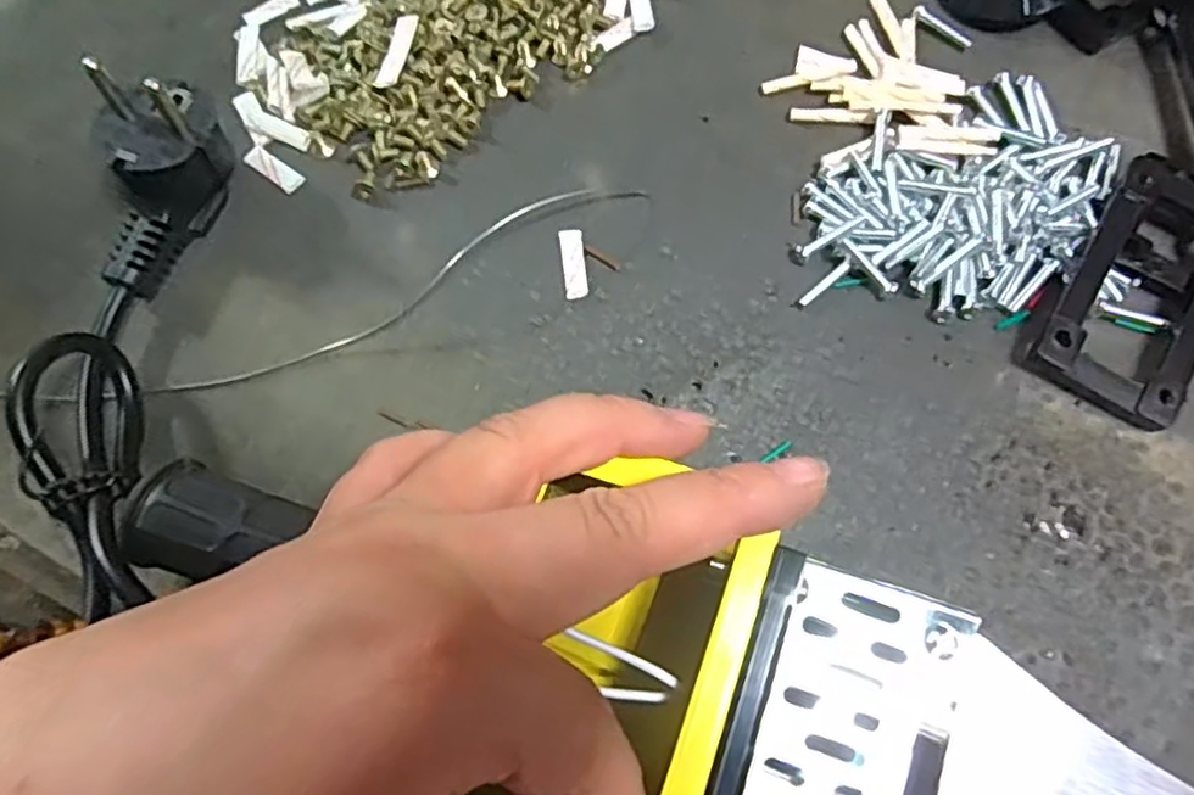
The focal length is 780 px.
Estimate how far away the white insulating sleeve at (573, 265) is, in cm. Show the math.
Endpoints: (569, 229), (578, 300)
Real size ≈ 2.2 cm
Size in pixels = √((578 - 569)² + (300 - 229)²) = 72 px
Depth = focal length · real size / size in pixels = 780 · 2.2 / 72 = 23.8 cm
